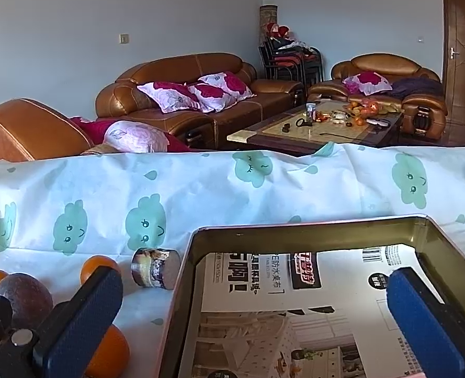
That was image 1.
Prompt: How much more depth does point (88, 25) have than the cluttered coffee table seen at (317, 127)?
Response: About 0.45 m

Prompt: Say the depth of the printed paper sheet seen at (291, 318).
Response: About 0.22 m

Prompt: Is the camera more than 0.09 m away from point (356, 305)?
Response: Yep

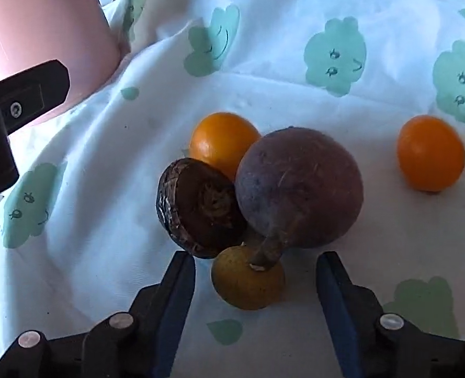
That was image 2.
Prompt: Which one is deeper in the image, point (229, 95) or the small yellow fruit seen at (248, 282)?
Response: Point (229, 95)

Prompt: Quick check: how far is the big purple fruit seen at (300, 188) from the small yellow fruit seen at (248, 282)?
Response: About 0.04 m

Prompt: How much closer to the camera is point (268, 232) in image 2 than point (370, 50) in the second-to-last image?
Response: 3.59 m

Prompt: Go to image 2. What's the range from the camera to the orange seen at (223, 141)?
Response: About 0.15 m

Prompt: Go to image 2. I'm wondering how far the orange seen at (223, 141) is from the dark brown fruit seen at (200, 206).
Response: About 0.04 m

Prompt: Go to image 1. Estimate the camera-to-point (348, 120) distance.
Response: About 1.97 m

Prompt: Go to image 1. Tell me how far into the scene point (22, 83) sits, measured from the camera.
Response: About 1.94 m

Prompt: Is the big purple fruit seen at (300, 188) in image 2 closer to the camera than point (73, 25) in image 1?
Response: Yep

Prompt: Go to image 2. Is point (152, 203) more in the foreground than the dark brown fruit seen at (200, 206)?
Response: Nope

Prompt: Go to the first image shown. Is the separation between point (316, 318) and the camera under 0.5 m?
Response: Yep

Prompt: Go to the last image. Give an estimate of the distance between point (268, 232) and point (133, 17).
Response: About 0.27 m

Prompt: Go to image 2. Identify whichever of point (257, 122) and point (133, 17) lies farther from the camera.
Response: Point (133, 17)

